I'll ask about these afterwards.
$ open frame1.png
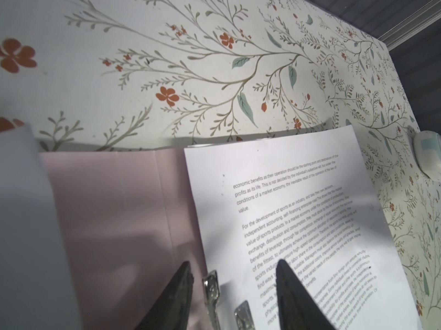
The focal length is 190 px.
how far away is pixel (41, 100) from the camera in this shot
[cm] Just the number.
10.1
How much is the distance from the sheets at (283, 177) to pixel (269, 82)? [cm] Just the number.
9.8
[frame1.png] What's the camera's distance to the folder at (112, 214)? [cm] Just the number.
10.0
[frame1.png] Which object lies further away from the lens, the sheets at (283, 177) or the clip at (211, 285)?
sheets
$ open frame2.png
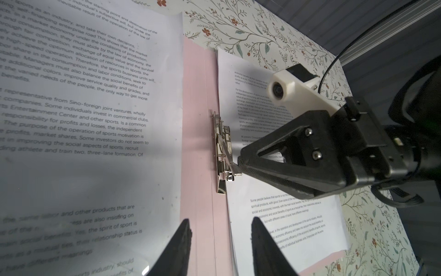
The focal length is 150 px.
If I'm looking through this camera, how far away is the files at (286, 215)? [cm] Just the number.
22.9
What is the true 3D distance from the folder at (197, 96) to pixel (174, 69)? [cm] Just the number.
4.3
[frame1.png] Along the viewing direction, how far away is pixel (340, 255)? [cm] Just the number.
17.1
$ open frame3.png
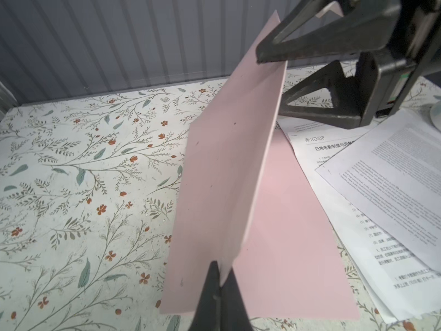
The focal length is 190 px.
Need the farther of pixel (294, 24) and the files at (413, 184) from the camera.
files at (413, 184)
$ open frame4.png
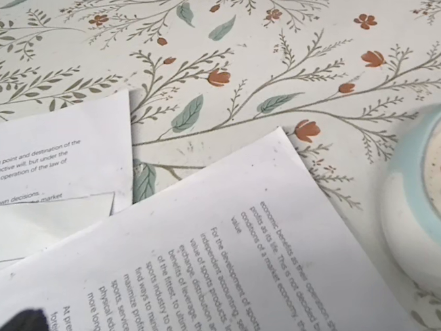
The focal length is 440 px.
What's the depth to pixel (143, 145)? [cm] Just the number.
27.6
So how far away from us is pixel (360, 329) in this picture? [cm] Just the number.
19.7
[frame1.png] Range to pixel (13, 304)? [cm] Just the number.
7.5
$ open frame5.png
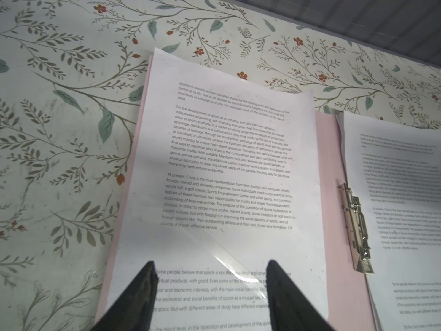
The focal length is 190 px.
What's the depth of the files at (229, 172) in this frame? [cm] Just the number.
22.0
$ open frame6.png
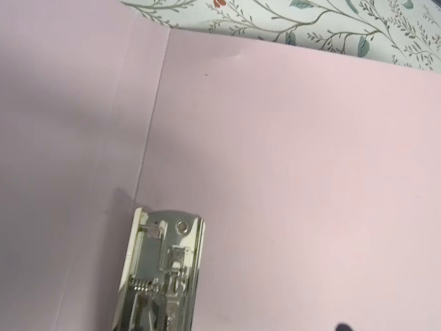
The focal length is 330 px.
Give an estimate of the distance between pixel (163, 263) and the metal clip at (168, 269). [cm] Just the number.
0.4
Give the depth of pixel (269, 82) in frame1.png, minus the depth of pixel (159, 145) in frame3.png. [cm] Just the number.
-19.8
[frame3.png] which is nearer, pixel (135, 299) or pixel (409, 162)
pixel (135, 299)
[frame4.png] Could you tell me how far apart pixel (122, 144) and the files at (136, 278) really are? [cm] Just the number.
8.3
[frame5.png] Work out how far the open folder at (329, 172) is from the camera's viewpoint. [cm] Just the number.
25.5
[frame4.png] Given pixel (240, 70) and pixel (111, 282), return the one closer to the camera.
pixel (111, 282)
